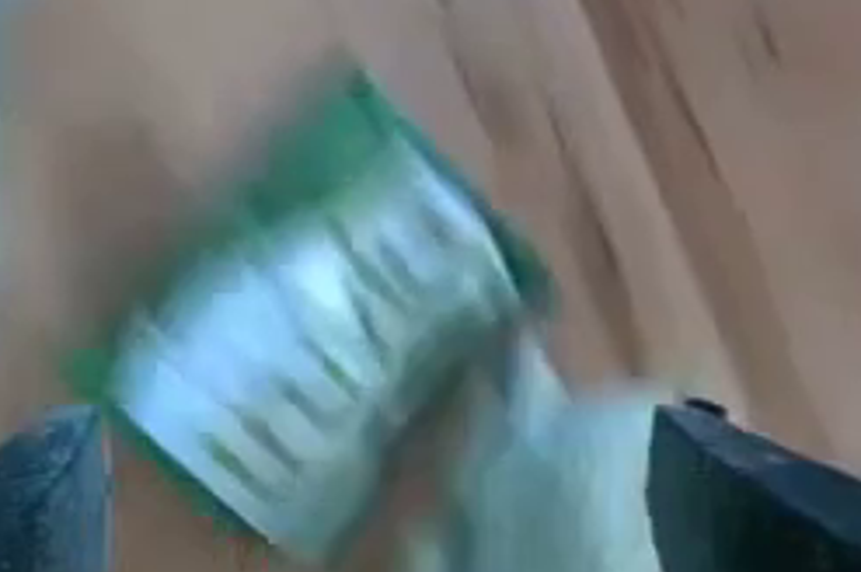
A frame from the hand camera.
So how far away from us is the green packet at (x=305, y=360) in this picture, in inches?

5.0

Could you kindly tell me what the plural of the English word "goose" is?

The plural of "goose" is "geese".

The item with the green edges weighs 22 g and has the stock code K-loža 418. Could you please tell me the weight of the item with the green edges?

The item with the green edges weighs 22 g.

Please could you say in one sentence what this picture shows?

It shows a blurry close-up of a green and white packet-like item and a pale object on a wooden surface, between two dark gripper fingers.

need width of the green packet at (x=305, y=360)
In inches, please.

1.9

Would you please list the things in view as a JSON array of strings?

["green and white packet-like item", "pale greenish object", "wooden surface", "left gripper finger", "right gripper finger"]

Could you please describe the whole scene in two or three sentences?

A blurry green and white packet-like item lies on a brown wooden surface, with a pale greenish object beside it at the bottom of the view. The dark tips of a gripper show at the lower left and lower right. The picture looks smeared by motion, so fine details are hard to make out.

